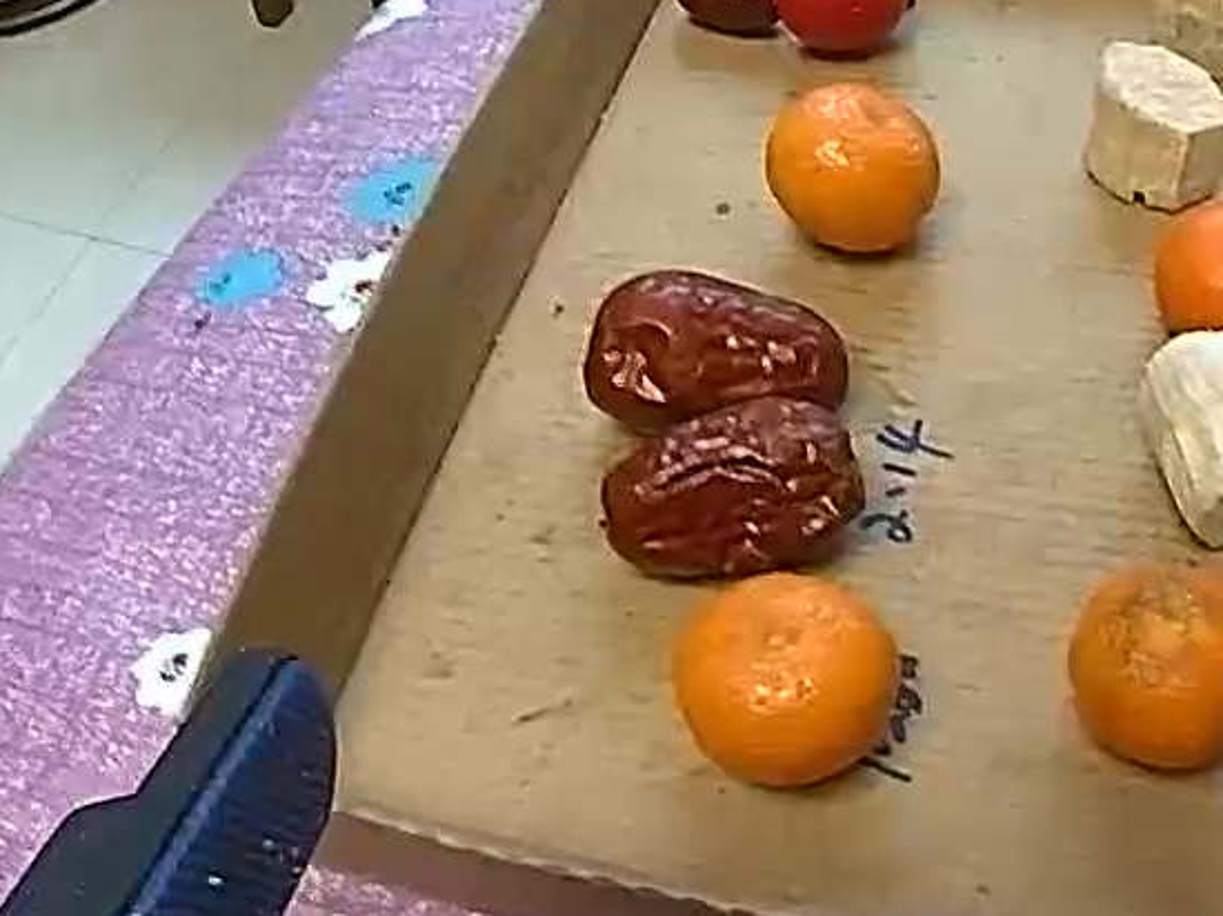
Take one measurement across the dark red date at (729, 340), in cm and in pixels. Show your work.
True size ≈ 4.6 cm
Edge pixels: (584, 360), (831, 326)
Size in pixels = √((831 - 584)² + (360 - 326)²) = 249 px
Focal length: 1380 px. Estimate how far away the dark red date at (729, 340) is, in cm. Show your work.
Distance = focal length · true size / size in pixels = 1380 · 4.6 / 249 = 25.5 cm
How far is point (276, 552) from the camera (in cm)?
21.3
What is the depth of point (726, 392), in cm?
24.5
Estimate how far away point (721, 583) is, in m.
0.239
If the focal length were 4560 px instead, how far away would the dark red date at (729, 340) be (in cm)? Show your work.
Distance = focal length · true size / size in pixels = 4560 · 4.6 / 249 = 84.2 cm
